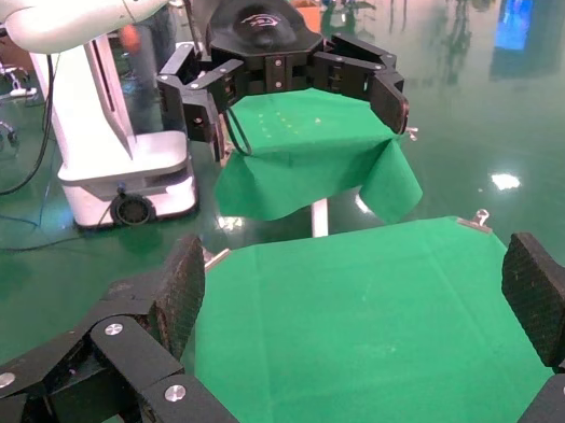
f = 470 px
The spot at 317,167 lies at roughly 1.6 metres from the camera.
The distance of the spot at 168,194 from the spot at 265,233 is about 0.6 metres.
Seen from the camera, the spot at 168,194 lies at a depth of 2.4 metres.
The depth of the spot at 267,418 is 0.6 metres.
Looking through the camera, the spot at 418,365 is about 0.7 metres away.
The distance of the spot at 267,418 from the spot at 418,365 is about 0.2 metres.
